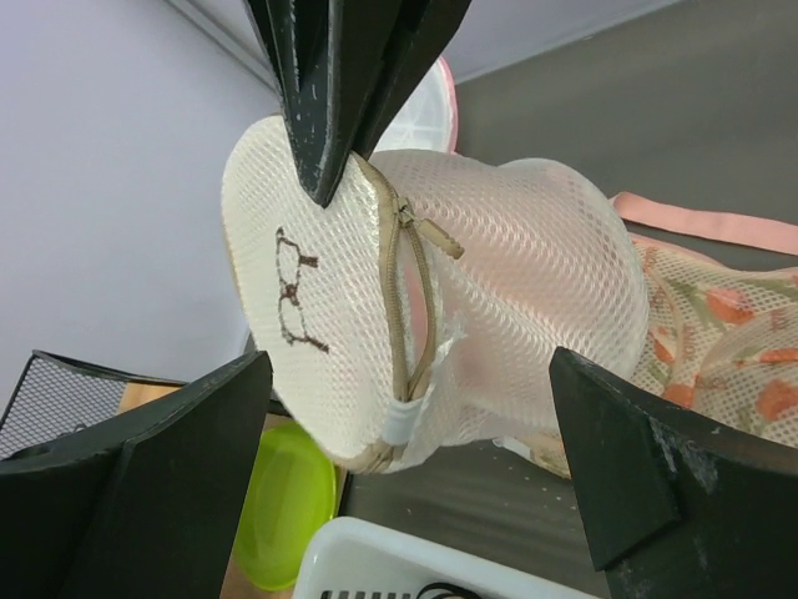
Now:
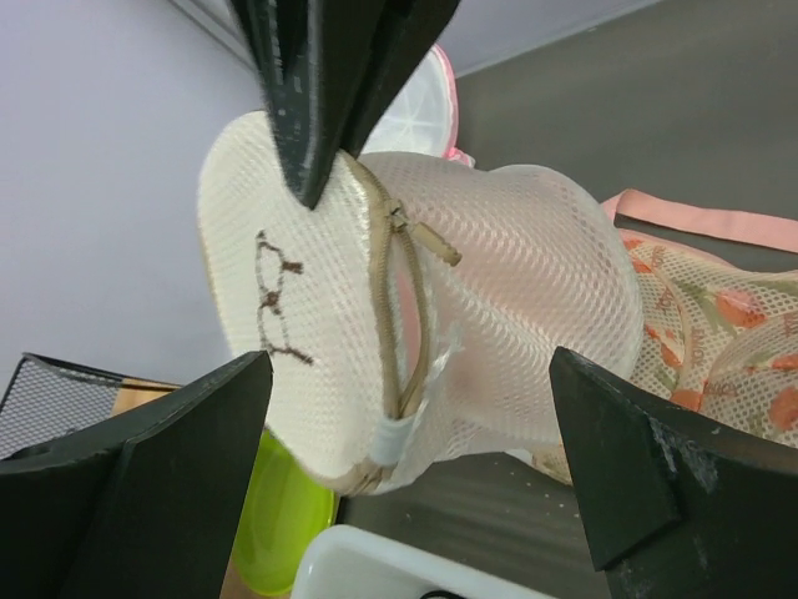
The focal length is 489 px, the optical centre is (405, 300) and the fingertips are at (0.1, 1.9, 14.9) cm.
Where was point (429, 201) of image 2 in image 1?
[436, 198]
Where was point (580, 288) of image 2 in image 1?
[585, 280]
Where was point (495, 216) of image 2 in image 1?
[500, 211]
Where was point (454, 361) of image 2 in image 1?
[459, 348]
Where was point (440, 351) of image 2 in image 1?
[444, 337]
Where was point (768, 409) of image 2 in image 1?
[756, 401]
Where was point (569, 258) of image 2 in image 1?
[573, 251]
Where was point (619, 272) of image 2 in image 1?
[624, 264]
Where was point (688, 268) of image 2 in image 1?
[680, 268]
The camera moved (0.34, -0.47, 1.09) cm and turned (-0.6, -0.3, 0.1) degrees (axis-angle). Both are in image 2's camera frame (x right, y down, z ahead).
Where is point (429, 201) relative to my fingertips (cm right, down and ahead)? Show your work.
Same point in image 1: (436, 198)
Lens distortion: small
Corrected for the turn = (436, 198) rotated by (0.6, 0.3, -0.1) degrees = (438, 193)
Disparity in x = 438 − 429 = 9 px, too small to triangulate
Depth ≈ 16.8 cm
Right of the camera = (x − centre x) × depth / focal length = (429 − 405) × 16.8 / 489 = 0.8 cm
Down from the camera = (y − centre y) × depth / focal length = (201 − 300) × 16.8 / 489 = -3.4 cm
From the fingertips = (right, down, depth) − fingertips = (0.8, -3.4, 16.8) − (0.1, 1.9, 14.9) = (0.7, -5.3, 1.9) cm
If I closed now, would that point be between the fingertips? no
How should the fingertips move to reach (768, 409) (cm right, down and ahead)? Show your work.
Same point in image 1: (756, 401)
Lens distortion: small
Corrected for the turn = (756, 401) rotated by (0.6, 0.3, -0.1) degrees = (759, 395)
Disparity in y = 395 − 409 = -14 px
Pixels from centre = 395 − 300 = 95 px
Depth = (focal length × move down − pixels from centre × move ahead) / disparity = (489 × (-0.47) − 95 × 1.09) / (-14) = (-229.83 − 103.55) / (-14) = -333.38 / (-14) = 23.8 cm
Right of the camera ≈ 17.9 cm
Down from the camera ≈ 5.4 cm
From the fingertips = (right, down, depth) − fingertips = (17.9, 5.4, 23.8) − (0.1, 1.9, 14.9) = (17.8, 3.5, 8.9) cm
If I closed now, would that point be between the fingertips? no
